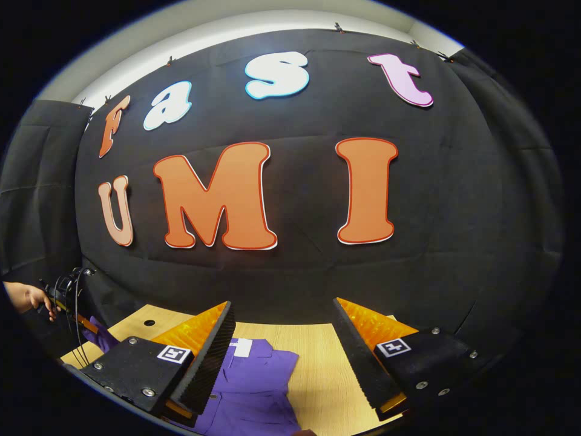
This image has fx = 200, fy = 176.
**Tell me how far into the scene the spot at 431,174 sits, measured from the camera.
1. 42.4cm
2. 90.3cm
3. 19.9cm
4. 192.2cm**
1

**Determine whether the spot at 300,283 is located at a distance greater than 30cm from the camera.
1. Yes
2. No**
1

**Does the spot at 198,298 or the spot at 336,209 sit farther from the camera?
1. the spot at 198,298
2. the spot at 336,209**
1

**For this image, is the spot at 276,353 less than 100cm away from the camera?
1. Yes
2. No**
1

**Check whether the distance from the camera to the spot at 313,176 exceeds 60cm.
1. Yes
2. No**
2

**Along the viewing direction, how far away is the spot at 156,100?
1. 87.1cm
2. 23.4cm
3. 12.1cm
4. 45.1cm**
4

